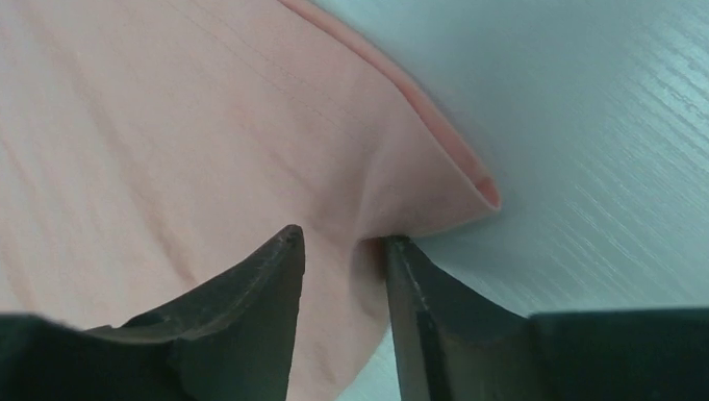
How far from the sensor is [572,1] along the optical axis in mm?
110

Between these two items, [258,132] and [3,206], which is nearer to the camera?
[258,132]

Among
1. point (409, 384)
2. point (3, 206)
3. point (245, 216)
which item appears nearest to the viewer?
point (409, 384)

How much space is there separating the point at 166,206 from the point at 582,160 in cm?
16.2

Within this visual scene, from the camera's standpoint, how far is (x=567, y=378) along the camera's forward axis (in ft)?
0.101

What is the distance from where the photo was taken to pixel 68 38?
0.628ft

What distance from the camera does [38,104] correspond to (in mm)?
213

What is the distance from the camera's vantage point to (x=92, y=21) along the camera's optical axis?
7.19 inches

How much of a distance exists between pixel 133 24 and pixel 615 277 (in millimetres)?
191

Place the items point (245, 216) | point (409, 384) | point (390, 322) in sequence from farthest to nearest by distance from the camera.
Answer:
point (245, 216), point (390, 322), point (409, 384)

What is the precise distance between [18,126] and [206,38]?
0.134m

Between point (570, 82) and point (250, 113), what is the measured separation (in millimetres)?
105

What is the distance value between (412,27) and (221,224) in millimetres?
107

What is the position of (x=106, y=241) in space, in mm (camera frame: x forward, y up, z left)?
(218, -19, 120)

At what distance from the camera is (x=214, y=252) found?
0.188m

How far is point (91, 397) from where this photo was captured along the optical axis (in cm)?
4.3

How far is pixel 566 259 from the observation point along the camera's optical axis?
0.422 ft

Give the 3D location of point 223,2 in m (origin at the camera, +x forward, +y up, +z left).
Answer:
(0.153, 0.069, 0.045)

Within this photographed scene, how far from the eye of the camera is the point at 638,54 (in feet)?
0.351

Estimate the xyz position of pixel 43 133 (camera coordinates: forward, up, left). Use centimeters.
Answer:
(21.8, 3.3, 15.1)

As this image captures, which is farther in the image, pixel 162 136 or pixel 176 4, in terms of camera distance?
pixel 162 136

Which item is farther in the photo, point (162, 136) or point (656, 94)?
point (162, 136)

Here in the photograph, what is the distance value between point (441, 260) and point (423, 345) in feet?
0.258
